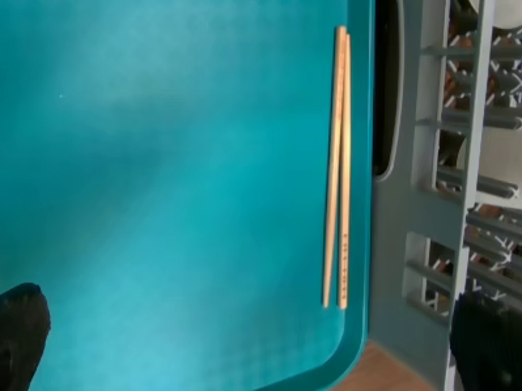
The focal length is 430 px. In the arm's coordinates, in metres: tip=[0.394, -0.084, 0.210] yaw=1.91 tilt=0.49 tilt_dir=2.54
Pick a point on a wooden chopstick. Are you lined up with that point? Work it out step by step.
Wooden chopstick: pixel (342, 29)
Going straight down, the gripper lands at: (124, 155)
Gap right in the image ≈ 0.168 m
Gap up in the image ≈ 0.092 m
Image right, in the arm's axes = (cos(yaw), sin(yaw)) = (cos(1.91), sin(1.91)) = (-0.333, 0.943)
Image up, in the arm's axes = (-sin(yaw), cos(yaw)) = (-0.943, -0.333)
Move = gap right × image right + gap up × image up = 0.168 × (-0.333, 0.943) + 0.092 × (-0.943, -0.333) = (-0.143, 0.128) m
Goal = tip + move = (0.394, -0.084) + (-0.143, 0.128) = (0.251, 0.044) m
Distance to move = √((-0.143)² + 0.128²) = 0.192 m
Lined up (within 0.02 m)? 0.192 ≥ 0.02, so no
